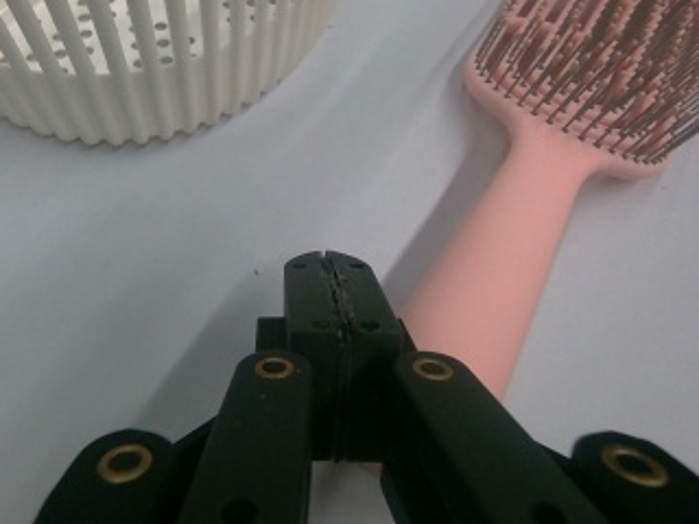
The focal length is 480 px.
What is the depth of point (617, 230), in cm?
14.6
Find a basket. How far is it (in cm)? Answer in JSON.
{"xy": [116, 70], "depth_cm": 11.3}
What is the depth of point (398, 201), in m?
0.144
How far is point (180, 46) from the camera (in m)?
0.112
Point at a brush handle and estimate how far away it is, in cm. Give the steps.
Pixel: (470, 311)
Edge pixels: (460, 230), (548, 274)
Span in pixels = √((548 − 460)² + (274 − 230)²) = 98 px
True span ≈ 2.1 cm
Depth = focal length × true span ÷ span in pixels = 480 × 2.1 ÷ 98 = 10.3 cm
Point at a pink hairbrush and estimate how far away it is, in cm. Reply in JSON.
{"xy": [599, 75], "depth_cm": 14.9}
